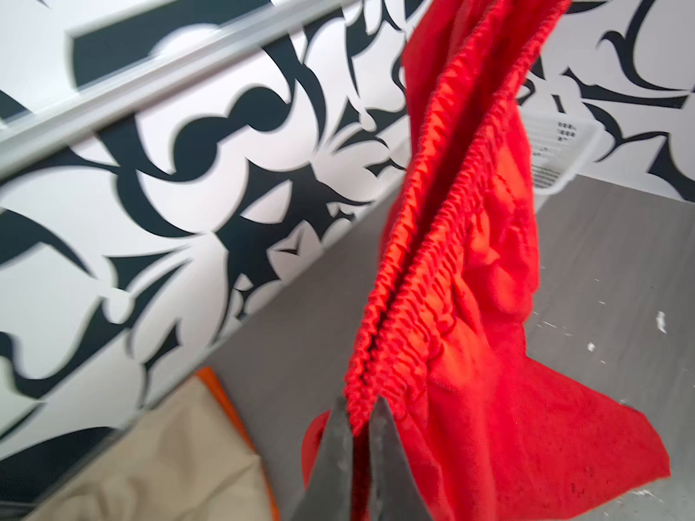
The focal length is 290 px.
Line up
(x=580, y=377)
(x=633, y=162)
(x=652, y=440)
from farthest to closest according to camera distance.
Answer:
(x=633, y=162) > (x=580, y=377) > (x=652, y=440)

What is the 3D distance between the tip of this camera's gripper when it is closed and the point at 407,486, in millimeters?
35

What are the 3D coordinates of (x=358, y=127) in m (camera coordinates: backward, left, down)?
(-0.656, -0.026, -0.285)

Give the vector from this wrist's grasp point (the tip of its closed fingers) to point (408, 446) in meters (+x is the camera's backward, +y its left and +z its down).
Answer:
(-0.083, -0.035, 0.057)

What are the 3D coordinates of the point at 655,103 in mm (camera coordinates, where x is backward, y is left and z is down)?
(-518, -578, -276)

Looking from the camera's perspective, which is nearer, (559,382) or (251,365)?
(559,382)

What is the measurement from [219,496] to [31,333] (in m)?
0.334

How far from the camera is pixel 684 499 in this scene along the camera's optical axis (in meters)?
0.320

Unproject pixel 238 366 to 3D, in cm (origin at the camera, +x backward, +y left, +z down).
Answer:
(-55.6, 20.1, 18.3)

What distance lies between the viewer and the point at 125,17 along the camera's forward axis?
0.350 metres

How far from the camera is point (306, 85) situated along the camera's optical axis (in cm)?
53.4

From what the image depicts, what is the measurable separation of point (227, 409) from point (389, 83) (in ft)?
2.309

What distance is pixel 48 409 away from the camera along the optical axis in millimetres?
473

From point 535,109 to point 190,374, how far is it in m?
0.937

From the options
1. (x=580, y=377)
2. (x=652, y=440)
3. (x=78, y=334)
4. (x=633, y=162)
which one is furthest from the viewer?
(x=633, y=162)

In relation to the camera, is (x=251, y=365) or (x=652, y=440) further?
(x=251, y=365)

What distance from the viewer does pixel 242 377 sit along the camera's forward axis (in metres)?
0.541

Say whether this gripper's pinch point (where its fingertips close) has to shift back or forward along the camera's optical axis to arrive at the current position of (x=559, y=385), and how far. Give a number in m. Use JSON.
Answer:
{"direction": "forward", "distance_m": 0.267}

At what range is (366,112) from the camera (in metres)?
0.655

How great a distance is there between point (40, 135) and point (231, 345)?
40.2cm

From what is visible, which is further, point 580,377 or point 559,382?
point 580,377

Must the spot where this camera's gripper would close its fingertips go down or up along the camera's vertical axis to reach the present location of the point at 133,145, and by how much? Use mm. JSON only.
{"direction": "up", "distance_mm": 198}

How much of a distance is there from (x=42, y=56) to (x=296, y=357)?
493mm

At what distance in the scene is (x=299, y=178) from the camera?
61.0cm

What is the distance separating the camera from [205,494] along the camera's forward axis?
1.303 feet

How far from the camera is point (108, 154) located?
1.291 feet

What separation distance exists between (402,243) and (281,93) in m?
0.514
